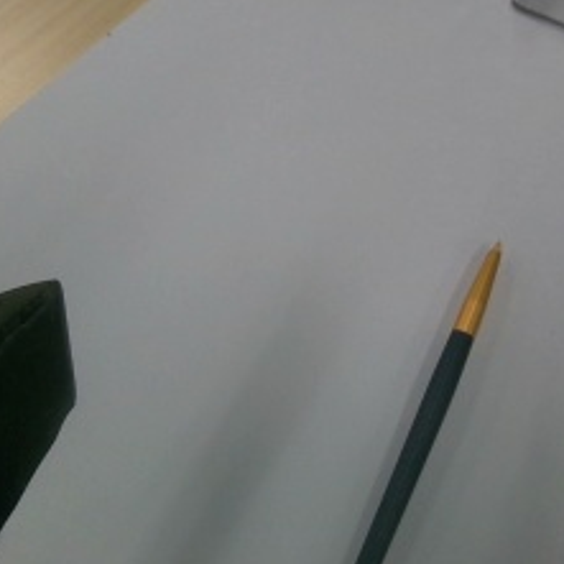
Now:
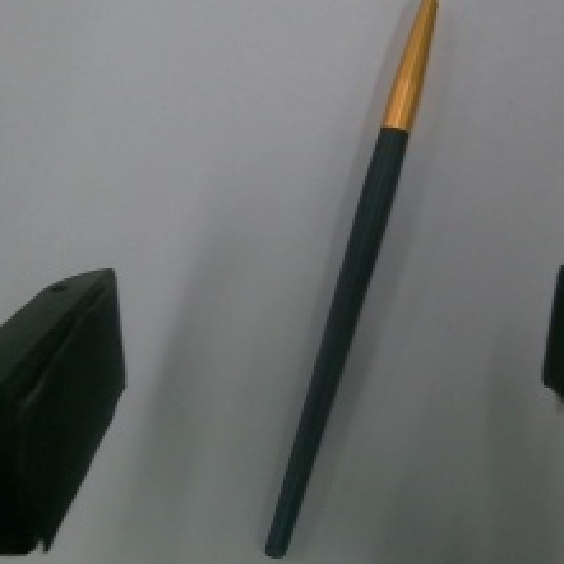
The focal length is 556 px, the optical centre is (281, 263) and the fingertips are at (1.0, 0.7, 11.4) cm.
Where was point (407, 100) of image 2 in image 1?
[474, 314]
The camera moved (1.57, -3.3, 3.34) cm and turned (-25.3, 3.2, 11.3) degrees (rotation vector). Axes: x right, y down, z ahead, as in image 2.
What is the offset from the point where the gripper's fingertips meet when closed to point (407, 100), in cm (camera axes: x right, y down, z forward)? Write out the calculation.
In image 1: (474, 314)
Lens distortion: small
With the camera's turn undone = (474, 314) rotated by (25.3, -3.2, -11.3) degrees = (434, 23)
Disparity in y = 23 - 100 = -77 px
Pixels from centre = 23 - 263 = -240 px
Depth = (focal length · move down - pixels from centre · move ahead) / disparity = (556 · (-3.3) - (-240) · 3.34) / (-77) = (-1834.8 - (-801.6)) / (-77) = -1033.2 / (-77) = 13.4 cm
Right of the camera = (x - centre x) · depth / focal length = (407 - 281) · 13.4 / 556 = 3.0 cm
Down from the camera = (y - centre y) · depth / focal length = (100 - 263) · 13.4 / 556 = -3.9 cm
Offset = (right, down, depth) - fingertips = (3.0, -3.9, 13.4) - (1.0, 0.7, 11.4) = (2.0, -4.6, 2.0) cm
Is that point where the fingertips would close? no
